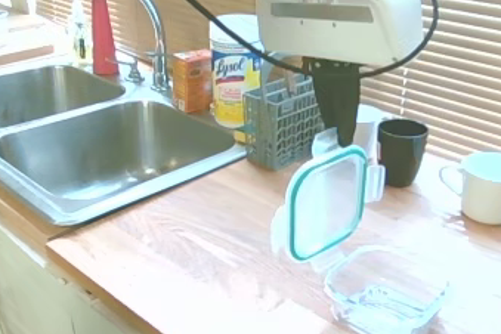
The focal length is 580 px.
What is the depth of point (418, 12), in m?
0.503
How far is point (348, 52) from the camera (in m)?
0.549
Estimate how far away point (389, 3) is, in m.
0.482
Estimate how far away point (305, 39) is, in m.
0.588
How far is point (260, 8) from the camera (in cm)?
62.2
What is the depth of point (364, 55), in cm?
53.5
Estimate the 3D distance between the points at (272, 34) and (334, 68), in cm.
9.0
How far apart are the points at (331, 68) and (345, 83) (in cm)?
2.2
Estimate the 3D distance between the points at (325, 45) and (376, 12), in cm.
7.6
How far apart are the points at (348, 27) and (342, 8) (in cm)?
1.9
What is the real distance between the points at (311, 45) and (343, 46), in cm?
4.6
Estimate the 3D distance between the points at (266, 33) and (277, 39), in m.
0.018
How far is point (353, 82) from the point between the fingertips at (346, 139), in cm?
7.0
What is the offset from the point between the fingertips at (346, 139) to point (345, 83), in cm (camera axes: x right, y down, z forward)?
-0.8, -5.1, -5.2
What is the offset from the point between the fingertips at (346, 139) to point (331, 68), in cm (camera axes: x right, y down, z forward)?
-2.0, -6.7, -4.6
